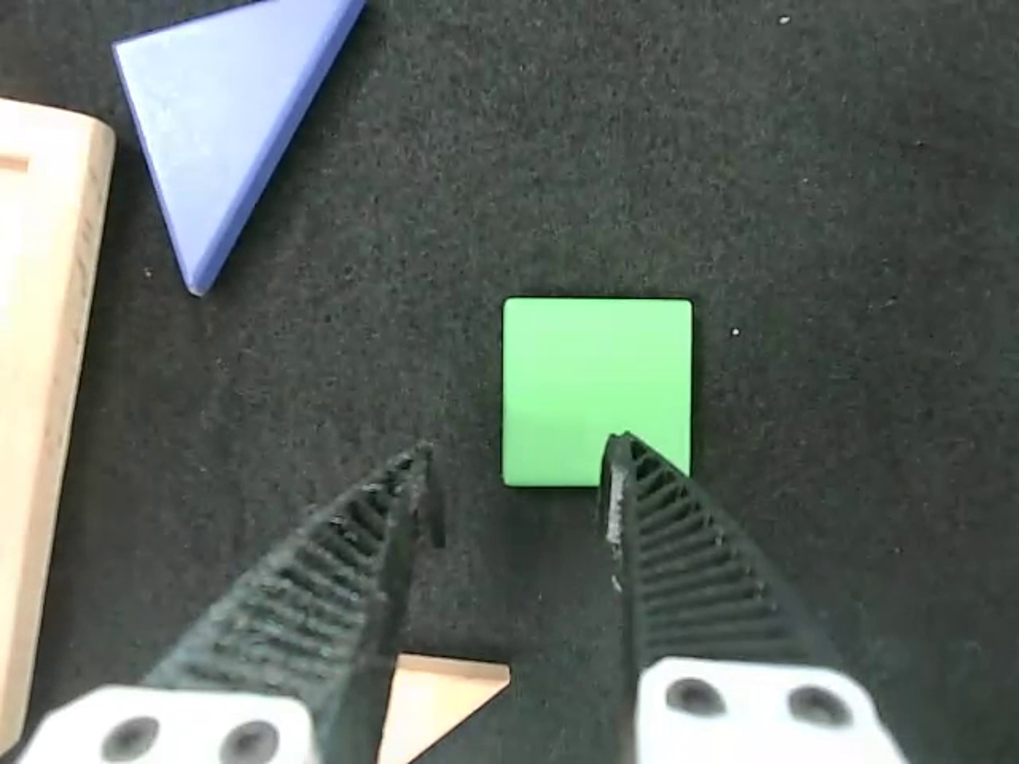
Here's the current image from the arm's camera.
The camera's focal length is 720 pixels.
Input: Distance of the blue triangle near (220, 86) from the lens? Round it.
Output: approximately 14 cm
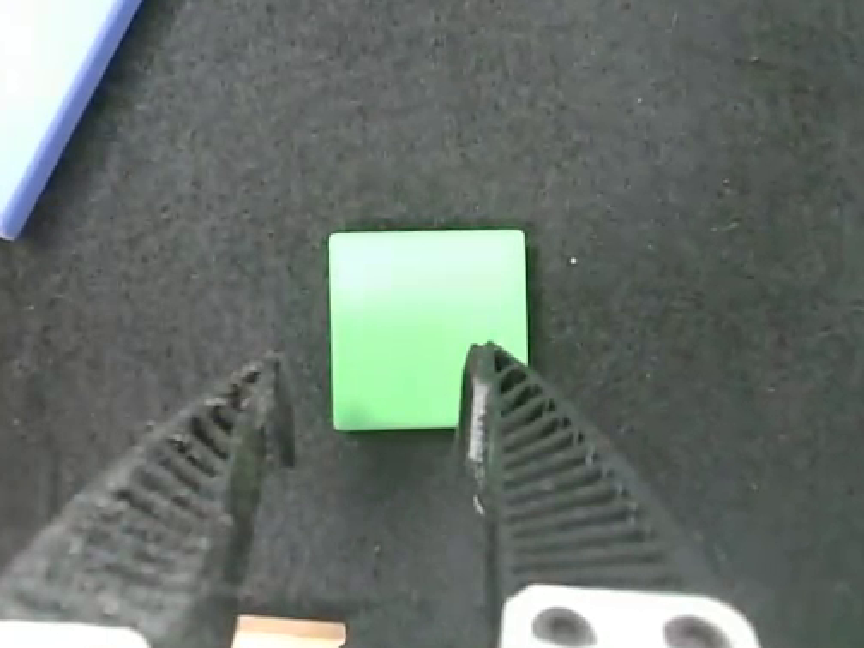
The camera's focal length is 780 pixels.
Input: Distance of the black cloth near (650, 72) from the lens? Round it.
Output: approximately 15 cm
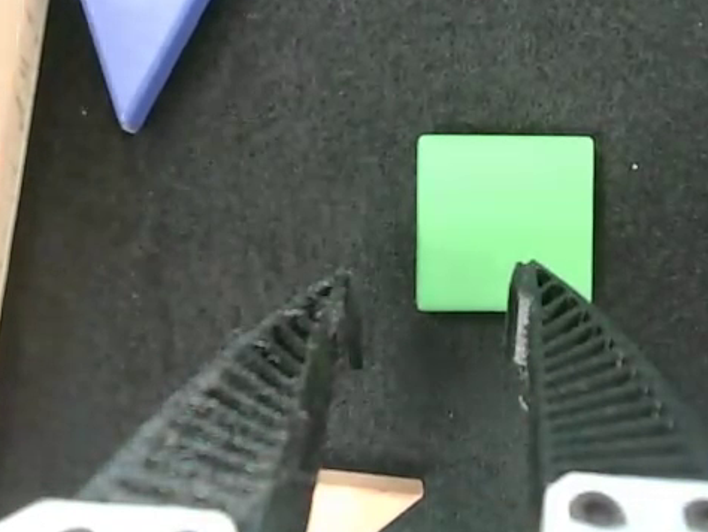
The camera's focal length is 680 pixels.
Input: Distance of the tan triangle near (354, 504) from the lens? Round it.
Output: approximately 14 cm
